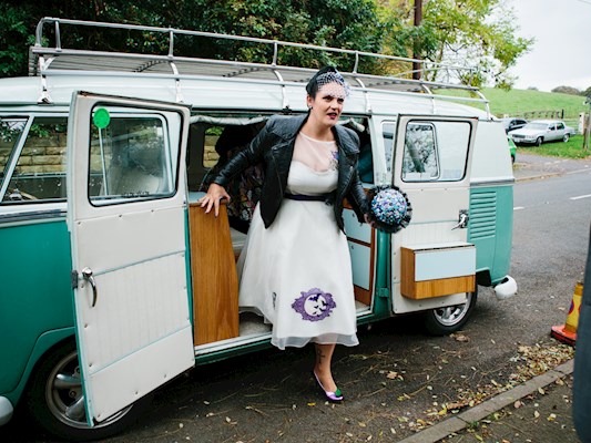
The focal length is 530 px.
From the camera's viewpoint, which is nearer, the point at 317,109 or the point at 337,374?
the point at 317,109

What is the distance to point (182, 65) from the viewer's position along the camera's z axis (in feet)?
15.1

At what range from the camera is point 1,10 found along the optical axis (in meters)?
7.67

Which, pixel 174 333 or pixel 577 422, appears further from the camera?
pixel 174 333

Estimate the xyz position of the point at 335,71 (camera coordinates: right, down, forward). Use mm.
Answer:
(275, -1036, 3658)

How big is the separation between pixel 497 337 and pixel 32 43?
7.26 metres

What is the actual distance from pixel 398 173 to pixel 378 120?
1.97 ft

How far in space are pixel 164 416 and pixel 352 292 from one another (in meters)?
1.63

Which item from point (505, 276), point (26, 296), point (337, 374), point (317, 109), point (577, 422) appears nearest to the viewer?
point (577, 422)

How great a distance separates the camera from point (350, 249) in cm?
491

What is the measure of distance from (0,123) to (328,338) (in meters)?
2.61

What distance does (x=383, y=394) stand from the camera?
418 cm

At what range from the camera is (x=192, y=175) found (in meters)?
5.78

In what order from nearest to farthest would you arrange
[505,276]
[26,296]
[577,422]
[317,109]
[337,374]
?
[577,422] < [26,296] < [317,109] < [337,374] < [505,276]

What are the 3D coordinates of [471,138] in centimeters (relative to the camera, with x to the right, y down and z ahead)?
(160, -75, 480)

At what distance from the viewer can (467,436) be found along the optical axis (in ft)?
11.7

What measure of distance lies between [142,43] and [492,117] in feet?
21.4

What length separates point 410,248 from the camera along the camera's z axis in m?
4.51

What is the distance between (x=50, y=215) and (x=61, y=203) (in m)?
0.13

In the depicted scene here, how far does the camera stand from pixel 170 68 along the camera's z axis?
4.93 m

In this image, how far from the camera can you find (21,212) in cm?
309

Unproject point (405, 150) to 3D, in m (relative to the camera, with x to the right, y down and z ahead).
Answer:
(0.94, -0.62, 4.56)

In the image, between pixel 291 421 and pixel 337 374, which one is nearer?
pixel 291 421
